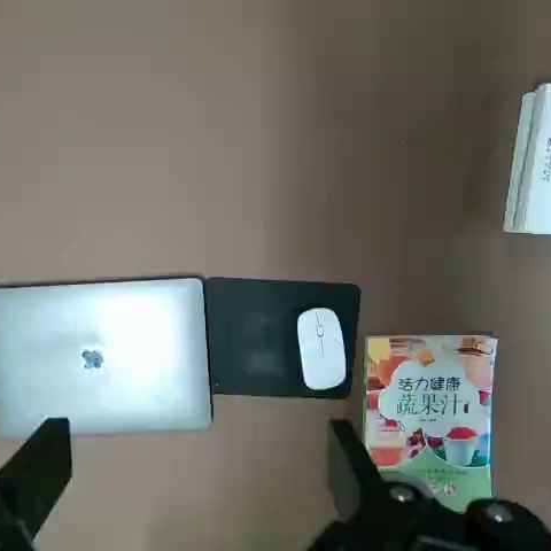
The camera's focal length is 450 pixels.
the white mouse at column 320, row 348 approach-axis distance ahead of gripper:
0.419 metres
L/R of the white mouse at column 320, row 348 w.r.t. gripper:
Right
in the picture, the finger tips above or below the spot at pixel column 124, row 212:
Below
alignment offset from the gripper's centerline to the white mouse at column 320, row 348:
0.125 metres to the right, 0.089 metres down
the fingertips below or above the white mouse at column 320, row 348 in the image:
Below
